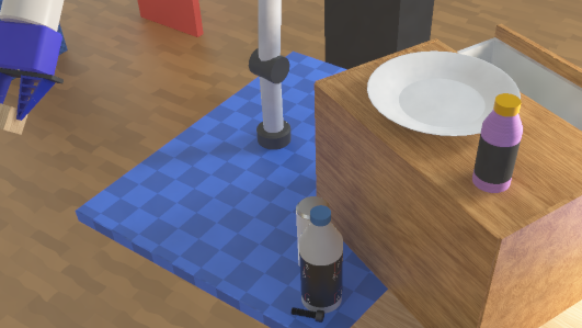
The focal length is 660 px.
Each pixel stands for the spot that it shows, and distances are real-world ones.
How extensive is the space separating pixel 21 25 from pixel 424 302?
0.672 m

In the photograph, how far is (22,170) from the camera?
2.791 m

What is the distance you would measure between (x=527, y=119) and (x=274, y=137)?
1.781 ft

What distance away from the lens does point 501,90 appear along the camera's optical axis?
974mm

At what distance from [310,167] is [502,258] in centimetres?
57.5

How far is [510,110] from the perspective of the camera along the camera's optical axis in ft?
2.475

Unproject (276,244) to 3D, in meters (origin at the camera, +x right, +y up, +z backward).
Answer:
(-0.024, -0.139, -1.153)

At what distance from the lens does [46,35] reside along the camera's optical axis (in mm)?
882

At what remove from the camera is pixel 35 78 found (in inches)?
34.65

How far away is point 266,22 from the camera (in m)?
1.199

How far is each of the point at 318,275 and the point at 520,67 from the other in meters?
0.525

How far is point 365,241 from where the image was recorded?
1.075 m

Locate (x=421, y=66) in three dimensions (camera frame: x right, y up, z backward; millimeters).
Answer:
(205, 153, -1037)

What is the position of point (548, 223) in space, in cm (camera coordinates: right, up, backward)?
(32.1, -7.4, -80.5)

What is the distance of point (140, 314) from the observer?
7.186 feet

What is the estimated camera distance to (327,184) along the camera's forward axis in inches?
44.33
